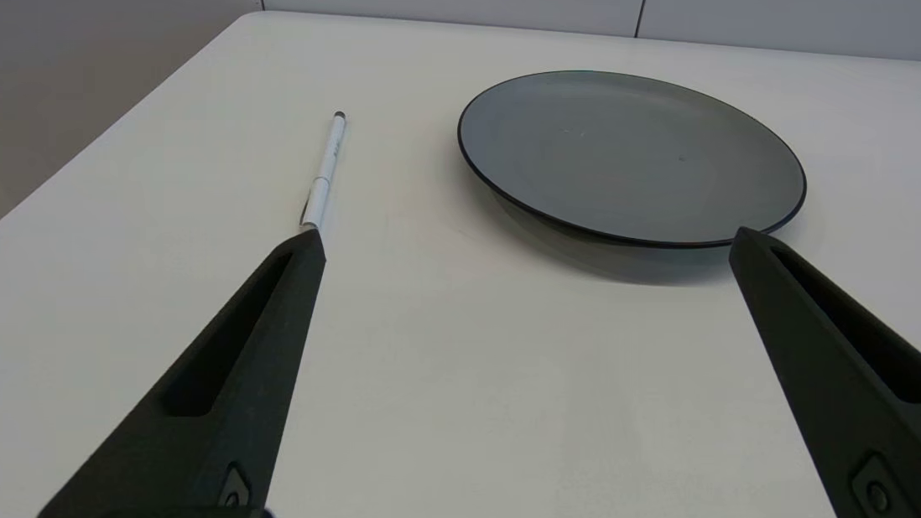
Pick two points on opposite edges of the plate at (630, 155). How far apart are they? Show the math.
Actual span ≈ 22.0 cm
Opposite edges: (458, 121), (805, 198)
Apparent span = √((805 − 458)² + (198 − 121)²) = 355 px
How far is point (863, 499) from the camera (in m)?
0.08
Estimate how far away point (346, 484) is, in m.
0.20
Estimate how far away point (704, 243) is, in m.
0.28
